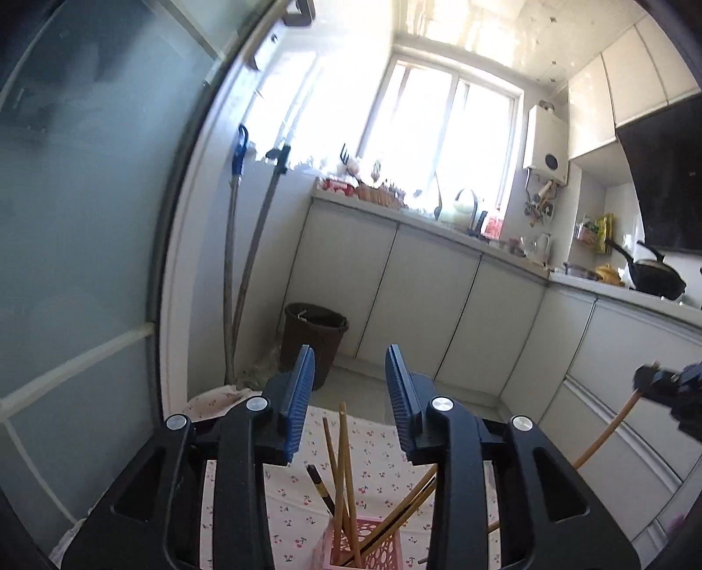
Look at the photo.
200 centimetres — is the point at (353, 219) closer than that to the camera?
Yes
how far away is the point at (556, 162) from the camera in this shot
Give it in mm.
1304 millimetres
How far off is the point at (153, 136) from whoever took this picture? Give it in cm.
20.0 centimetres
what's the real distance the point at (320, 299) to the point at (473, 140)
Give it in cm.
158.9 centimetres
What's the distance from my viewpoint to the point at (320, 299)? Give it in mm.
1226 millimetres
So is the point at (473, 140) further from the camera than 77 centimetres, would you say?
Yes
